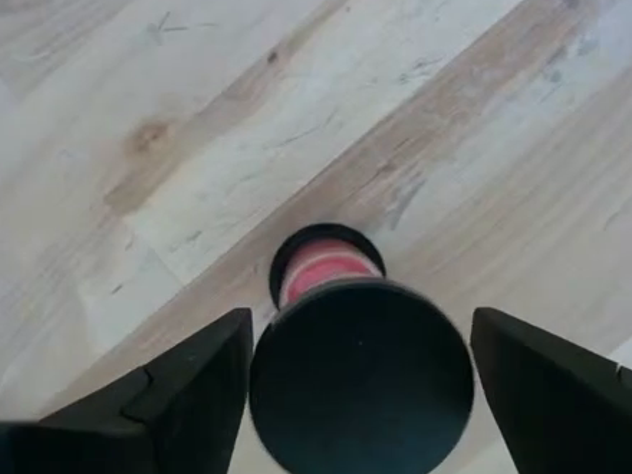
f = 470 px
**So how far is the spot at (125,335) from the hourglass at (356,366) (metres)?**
roughly 0.127 metres

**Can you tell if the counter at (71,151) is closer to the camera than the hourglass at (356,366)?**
no

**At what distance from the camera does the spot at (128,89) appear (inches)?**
roughly 6.9 inches

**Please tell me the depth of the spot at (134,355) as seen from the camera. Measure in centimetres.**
roughly 19.1 centimetres

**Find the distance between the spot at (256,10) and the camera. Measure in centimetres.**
roughly 17.4 centimetres

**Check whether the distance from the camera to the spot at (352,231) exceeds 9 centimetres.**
yes

